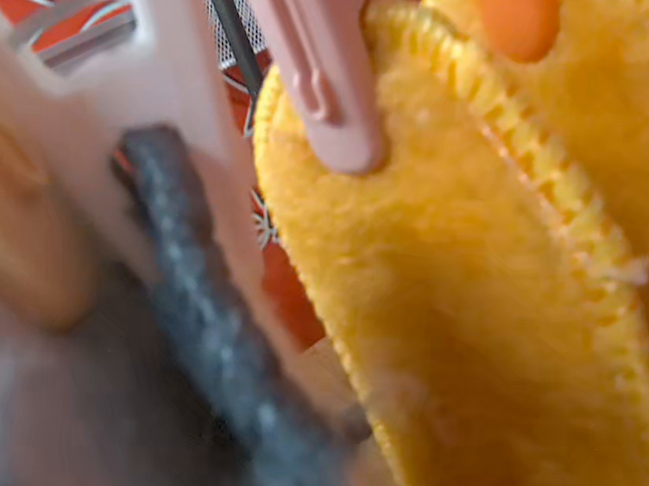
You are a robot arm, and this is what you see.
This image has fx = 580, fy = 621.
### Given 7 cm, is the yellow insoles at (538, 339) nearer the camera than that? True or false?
False

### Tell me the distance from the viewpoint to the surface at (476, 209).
Depth: 9.3 cm.

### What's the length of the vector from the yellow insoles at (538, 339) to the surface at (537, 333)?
That's roughly 0.1 cm.

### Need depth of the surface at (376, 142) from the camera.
Its depth is about 9.3 cm.

